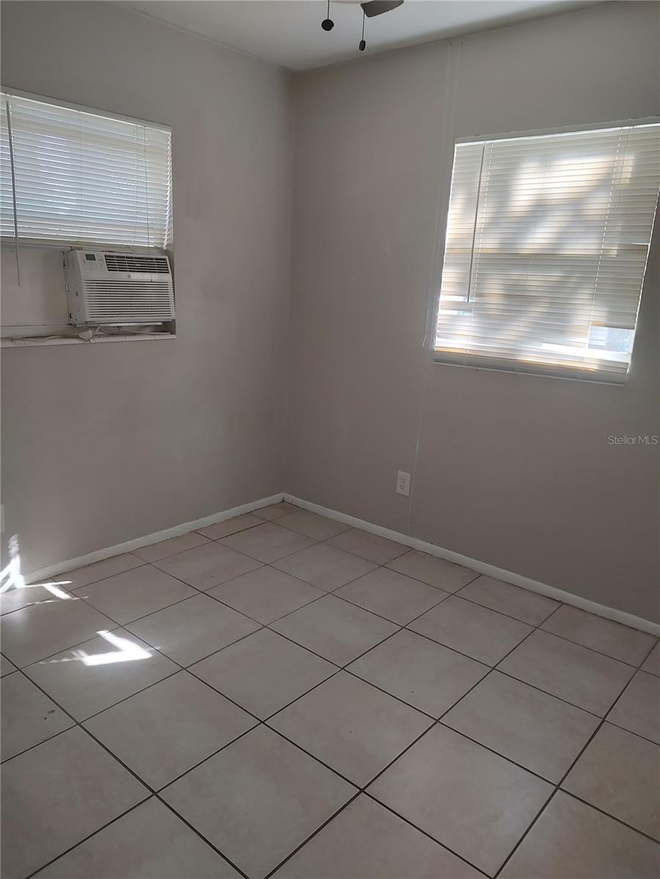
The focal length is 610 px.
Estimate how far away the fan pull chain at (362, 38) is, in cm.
148.0
